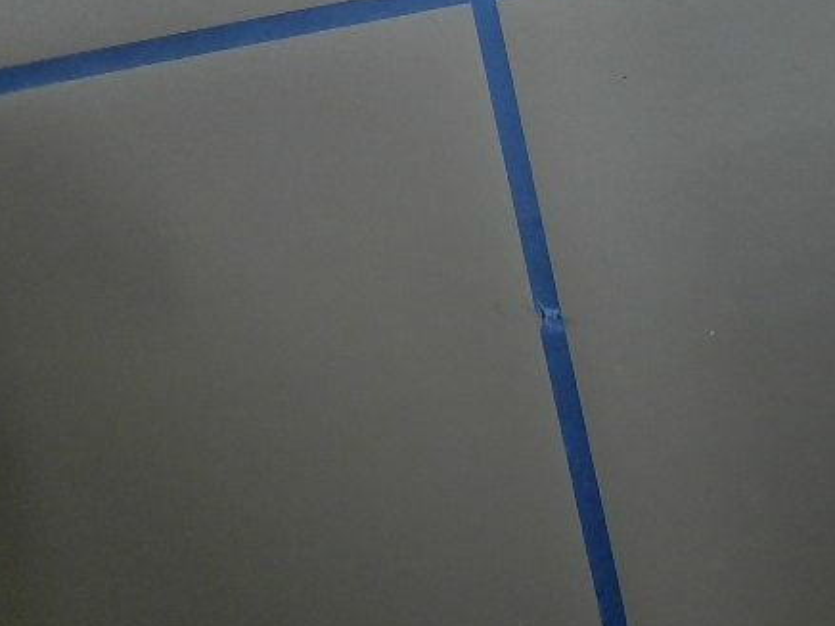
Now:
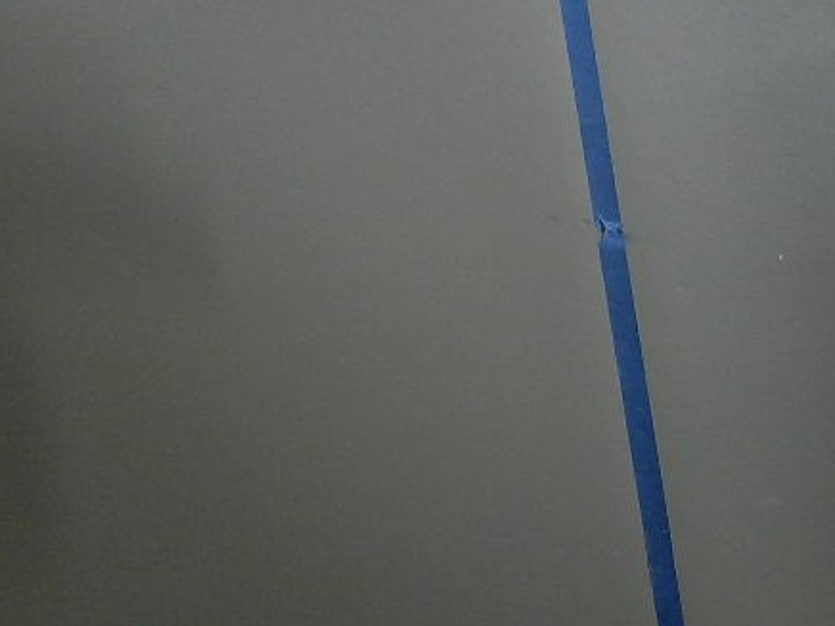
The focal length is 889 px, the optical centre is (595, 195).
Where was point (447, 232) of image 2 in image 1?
[397, 326]
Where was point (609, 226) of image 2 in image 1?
[549, 313]
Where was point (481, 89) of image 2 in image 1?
[423, 191]
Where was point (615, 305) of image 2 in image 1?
[559, 386]
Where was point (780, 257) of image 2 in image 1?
[711, 333]
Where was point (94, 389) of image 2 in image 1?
[74, 492]
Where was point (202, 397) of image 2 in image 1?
[174, 494]
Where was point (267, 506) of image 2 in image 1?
[239, 594]
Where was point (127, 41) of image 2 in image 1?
[94, 165]
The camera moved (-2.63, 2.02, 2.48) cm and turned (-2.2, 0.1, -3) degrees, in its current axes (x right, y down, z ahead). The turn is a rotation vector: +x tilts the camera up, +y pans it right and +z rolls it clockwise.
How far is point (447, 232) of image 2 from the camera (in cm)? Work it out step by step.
Same point in image 1: (397, 326)
Lens distortion: small
Without the rotation = (397, 326) rotated by (2.2, -0.1, 3) degrees = (391, 281)
Disparity in x = 391 - 447 = -56 px
Pixels from centre = 391 - 595 = -204 px
Depth = (focal length × move right - pixels from centre × move ahead) / disparity = (889 × (-2.63) - (-204) × 2.48) / (-56) = (-2338.07 - (-505.92)) / (-56) = -1832.15 / (-56) = 32.7 cm
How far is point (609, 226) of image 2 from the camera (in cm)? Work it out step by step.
Same point in image 1: (549, 313)
Lens distortion: small
Without the rotation = (549, 313) rotated by (2.2, -0.1, 3) degrees = (542, 276)
Disparity in x = 542 - 609 = -67 px
Pixels from centre = 542 - 595 = -53 px
Depth = (focal length × move right - pixels from centre × move ahead) / disparity = (889 × (-2.63) - (-53) × 2.48) / (-67) = (-2338.07 - (-131.44)) / (-67) = -2206.63 / (-67) = 32.9 cm
